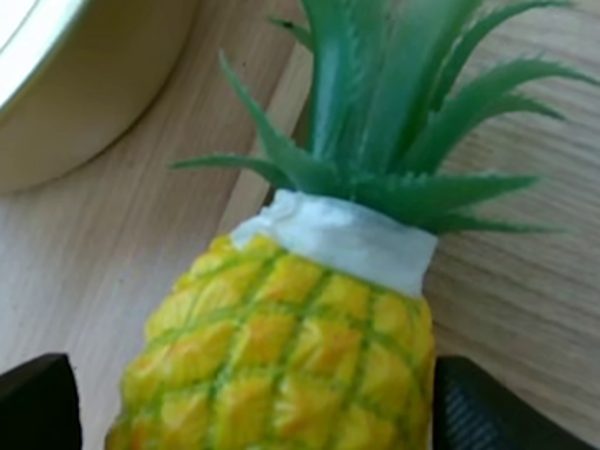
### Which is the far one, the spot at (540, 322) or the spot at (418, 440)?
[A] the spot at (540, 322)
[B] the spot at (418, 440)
A

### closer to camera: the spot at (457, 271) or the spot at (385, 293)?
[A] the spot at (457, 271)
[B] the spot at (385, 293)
B

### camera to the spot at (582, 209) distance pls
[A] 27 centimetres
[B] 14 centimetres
B

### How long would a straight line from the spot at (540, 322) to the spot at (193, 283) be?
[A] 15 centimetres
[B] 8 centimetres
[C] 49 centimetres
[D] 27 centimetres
B

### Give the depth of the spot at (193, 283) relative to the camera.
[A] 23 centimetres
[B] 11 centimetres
B

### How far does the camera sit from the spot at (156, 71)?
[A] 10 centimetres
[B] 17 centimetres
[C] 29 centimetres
B

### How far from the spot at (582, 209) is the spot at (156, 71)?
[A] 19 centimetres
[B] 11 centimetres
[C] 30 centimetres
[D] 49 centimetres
B

